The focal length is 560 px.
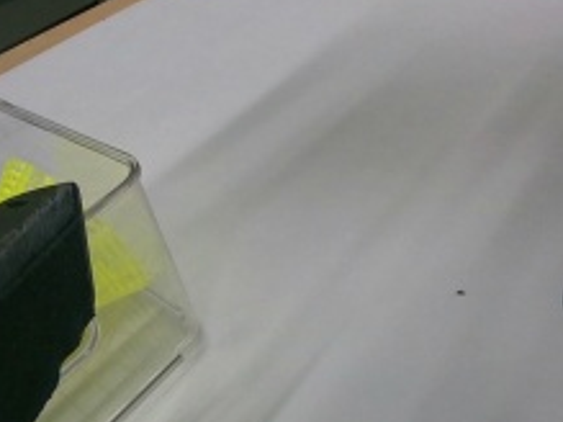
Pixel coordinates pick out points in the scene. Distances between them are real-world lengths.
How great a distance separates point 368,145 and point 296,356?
0.419 ft

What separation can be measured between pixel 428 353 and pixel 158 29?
14.04 inches

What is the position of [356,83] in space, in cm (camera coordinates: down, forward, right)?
(-7.4, 33.0, 4.4)

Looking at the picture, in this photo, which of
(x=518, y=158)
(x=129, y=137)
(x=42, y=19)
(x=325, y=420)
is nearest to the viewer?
(x=325, y=420)

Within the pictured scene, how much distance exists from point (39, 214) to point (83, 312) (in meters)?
0.019

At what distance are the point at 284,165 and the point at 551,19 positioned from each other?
0.211 meters

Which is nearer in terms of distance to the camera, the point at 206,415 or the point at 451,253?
the point at 206,415

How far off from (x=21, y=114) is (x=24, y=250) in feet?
0.457

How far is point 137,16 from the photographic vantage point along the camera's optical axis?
478mm

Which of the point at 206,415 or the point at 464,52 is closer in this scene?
the point at 206,415

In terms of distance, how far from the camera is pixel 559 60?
31.5 centimetres

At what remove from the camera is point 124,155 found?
0.163 meters

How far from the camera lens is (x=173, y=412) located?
184 millimetres

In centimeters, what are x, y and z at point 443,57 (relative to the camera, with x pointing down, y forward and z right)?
(-9.2, 33.8, 9.8)

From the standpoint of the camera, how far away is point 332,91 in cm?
32.8

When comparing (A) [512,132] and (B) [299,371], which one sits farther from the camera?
(A) [512,132]

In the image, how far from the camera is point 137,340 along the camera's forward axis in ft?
0.589

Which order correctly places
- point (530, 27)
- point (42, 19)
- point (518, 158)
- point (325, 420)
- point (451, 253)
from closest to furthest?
point (325, 420) → point (451, 253) → point (518, 158) → point (530, 27) → point (42, 19)

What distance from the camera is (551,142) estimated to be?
258 mm

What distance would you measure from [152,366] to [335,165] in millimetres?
131

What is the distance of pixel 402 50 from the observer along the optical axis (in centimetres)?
35.4

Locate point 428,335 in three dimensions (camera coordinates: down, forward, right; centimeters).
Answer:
(4.3, 19.0, 5.1)

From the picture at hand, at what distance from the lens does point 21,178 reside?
192 millimetres
